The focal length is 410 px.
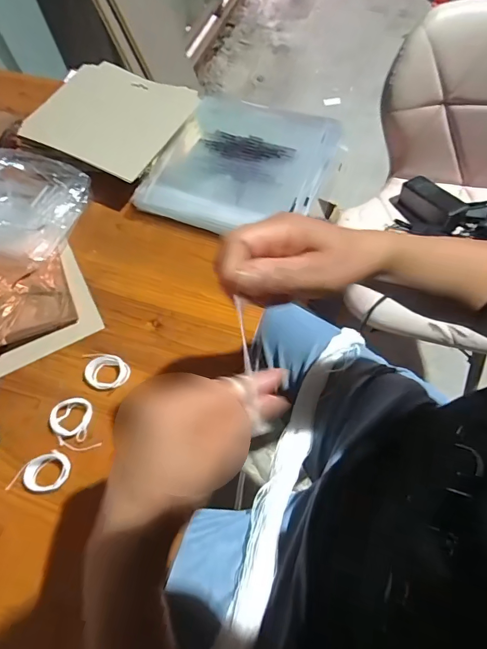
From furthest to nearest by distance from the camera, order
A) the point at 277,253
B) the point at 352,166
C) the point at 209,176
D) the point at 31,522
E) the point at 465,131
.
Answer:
the point at 352,166
the point at 465,131
the point at 209,176
the point at 31,522
the point at 277,253

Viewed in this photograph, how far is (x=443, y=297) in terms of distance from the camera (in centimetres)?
36.9

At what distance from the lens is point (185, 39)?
2.057 m

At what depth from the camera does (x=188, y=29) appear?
200.6cm

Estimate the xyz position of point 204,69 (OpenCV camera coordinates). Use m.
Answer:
(-0.189, -1.225, 1.930)

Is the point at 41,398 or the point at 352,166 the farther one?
the point at 352,166

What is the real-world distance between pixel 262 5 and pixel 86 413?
2542mm

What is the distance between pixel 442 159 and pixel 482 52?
0.185 metres

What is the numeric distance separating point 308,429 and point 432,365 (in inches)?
27.68

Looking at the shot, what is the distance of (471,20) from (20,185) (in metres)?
0.761

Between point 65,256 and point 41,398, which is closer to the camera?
point 41,398

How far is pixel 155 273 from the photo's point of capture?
19.32 inches

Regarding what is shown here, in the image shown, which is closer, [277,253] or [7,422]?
[277,253]

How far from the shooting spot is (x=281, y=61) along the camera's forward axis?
188.2 centimetres

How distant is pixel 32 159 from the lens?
1.638 feet

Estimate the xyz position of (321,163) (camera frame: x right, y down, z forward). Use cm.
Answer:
(10.1, -20.9, 52.9)

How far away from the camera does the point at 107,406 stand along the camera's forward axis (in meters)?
0.410

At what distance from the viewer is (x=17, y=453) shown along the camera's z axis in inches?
15.50

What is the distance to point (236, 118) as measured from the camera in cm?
56.1

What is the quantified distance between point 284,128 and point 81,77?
31.5 centimetres

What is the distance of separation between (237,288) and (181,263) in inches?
10.37

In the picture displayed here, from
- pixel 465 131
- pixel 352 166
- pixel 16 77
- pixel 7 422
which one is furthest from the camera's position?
pixel 352 166

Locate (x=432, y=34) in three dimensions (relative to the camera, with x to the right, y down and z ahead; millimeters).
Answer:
(319, -492, 693)
